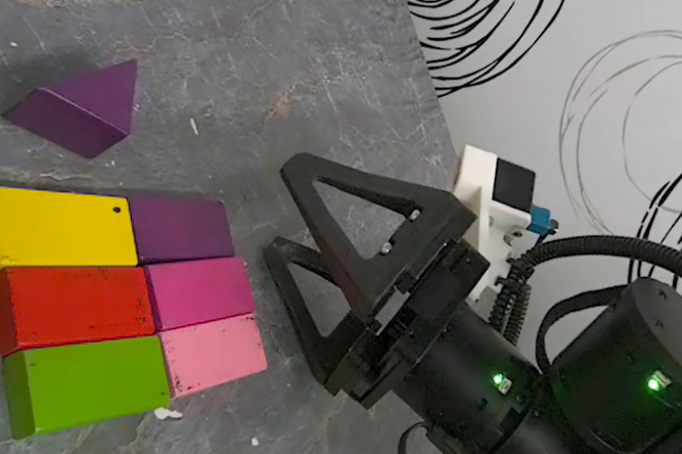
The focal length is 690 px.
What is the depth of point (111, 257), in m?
0.300
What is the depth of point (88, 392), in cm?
27.2
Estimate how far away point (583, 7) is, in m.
0.679
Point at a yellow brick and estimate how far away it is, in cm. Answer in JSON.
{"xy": [31, 229], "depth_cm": 27.3}
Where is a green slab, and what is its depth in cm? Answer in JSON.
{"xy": [86, 383], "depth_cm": 27.2}
